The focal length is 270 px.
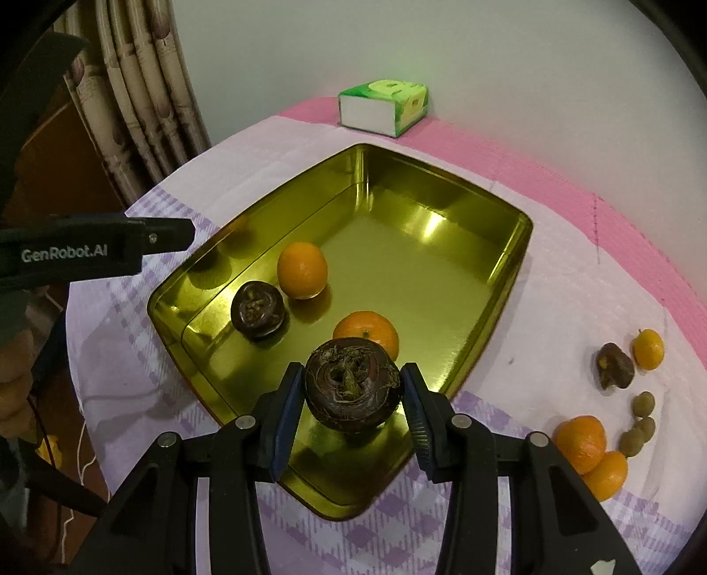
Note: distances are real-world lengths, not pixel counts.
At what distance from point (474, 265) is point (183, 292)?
0.224 metres

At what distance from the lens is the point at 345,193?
256 mm

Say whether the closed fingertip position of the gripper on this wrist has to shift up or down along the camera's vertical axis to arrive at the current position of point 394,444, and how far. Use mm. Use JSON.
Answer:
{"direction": "down", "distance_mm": 47}

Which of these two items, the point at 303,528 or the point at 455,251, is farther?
the point at 455,251

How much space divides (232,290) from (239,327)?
0.158 feet

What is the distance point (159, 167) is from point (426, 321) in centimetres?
111.6

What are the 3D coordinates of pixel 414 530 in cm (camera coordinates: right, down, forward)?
(3.5, 13.1, 11.1)

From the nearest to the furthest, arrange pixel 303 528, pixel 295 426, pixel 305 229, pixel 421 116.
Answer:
pixel 295 426, pixel 303 528, pixel 305 229, pixel 421 116

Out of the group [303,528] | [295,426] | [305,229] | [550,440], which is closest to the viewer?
[550,440]

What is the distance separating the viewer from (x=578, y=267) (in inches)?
8.09

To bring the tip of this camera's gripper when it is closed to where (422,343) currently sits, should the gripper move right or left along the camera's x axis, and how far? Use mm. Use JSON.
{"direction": "right", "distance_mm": 45}

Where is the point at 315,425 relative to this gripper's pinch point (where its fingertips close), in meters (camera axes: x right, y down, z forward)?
(-0.023, 0.038, 0.019)

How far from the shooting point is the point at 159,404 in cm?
15.2

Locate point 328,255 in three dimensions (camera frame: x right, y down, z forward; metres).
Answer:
(-0.019, -0.035, 0.215)

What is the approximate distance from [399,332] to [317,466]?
10.0 centimetres

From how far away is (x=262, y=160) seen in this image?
0.308 metres

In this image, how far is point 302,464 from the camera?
0.446ft

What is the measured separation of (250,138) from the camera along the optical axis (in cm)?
35.8

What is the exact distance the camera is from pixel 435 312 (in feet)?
0.610

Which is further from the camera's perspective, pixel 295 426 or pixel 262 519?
pixel 262 519

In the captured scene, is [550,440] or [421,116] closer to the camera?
[550,440]

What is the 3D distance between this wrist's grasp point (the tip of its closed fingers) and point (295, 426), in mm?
45

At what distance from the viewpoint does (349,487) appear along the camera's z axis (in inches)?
5.06

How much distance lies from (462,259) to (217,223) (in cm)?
23.4

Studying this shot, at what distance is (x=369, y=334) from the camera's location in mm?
146

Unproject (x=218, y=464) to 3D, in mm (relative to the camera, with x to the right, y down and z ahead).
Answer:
(-36, 44, 57)

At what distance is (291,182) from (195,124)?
99.4cm
